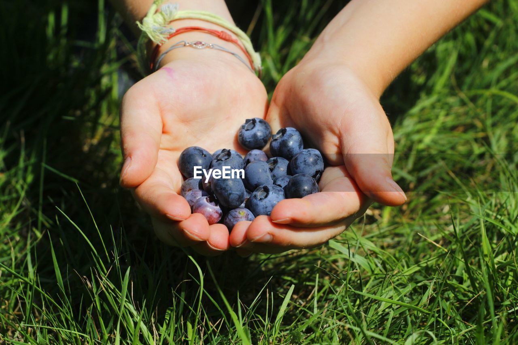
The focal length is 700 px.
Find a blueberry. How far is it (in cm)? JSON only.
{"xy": [265, 199], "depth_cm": 30.6}
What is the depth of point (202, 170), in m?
0.32
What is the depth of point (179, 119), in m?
0.33
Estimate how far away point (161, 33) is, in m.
0.37
